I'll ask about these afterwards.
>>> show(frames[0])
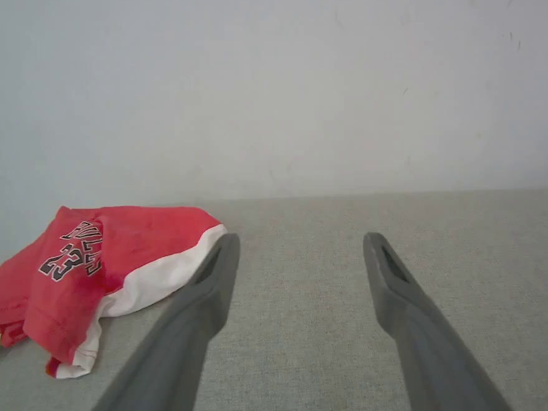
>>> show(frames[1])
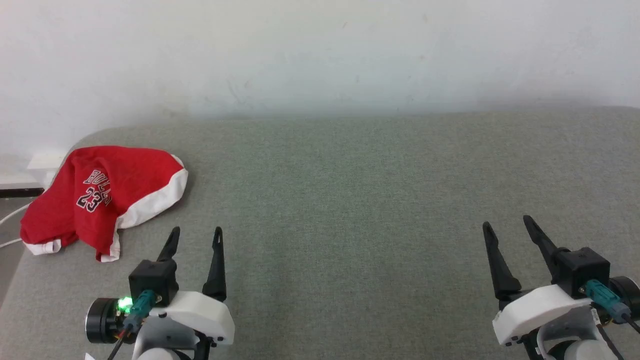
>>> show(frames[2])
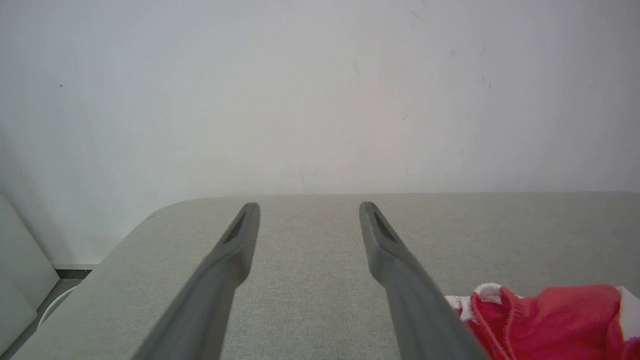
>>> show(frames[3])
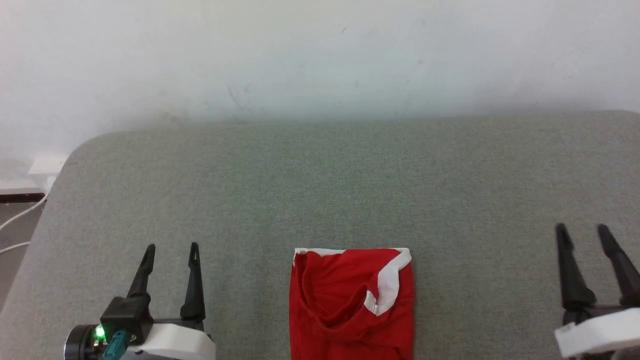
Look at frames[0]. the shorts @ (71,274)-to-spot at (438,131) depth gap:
25 cm
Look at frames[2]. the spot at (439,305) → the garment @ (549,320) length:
21 cm
